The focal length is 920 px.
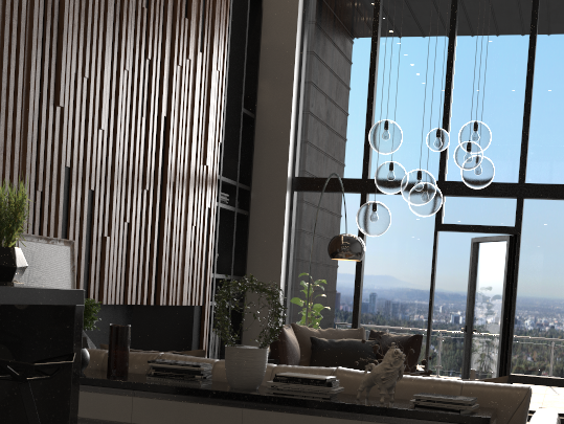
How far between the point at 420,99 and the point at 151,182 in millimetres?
3890

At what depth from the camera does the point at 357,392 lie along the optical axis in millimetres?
4509

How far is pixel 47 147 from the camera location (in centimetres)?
625

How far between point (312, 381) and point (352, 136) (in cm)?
660

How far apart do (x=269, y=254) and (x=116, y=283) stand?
347 cm

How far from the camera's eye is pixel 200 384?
4453 millimetres

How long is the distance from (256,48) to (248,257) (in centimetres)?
235

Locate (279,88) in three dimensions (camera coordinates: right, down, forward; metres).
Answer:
(-0.02, -1.37, 10.66)

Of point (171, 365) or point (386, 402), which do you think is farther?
point (171, 365)

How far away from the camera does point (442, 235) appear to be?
27.7m

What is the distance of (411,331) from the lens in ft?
33.4

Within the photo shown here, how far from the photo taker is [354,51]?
10719 millimetres

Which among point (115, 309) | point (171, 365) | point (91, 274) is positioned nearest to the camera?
point (171, 365)

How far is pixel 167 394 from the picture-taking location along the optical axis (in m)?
4.37

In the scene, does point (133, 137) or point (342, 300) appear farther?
point (342, 300)

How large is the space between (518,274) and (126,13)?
507 cm

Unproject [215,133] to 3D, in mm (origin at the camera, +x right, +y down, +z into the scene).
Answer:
(-650, -747, 9126)

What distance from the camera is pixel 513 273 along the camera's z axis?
32.6 feet

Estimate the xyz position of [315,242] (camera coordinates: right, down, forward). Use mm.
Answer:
(388, 358, 10628)

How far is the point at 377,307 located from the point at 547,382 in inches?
80.4

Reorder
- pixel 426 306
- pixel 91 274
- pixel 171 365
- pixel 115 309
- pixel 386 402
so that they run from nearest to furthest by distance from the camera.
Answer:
pixel 386 402 < pixel 171 365 < pixel 91 274 < pixel 115 309 < pixel 426 306

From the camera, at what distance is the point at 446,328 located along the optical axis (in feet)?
89.8

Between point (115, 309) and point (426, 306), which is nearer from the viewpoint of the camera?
point (115, 309)
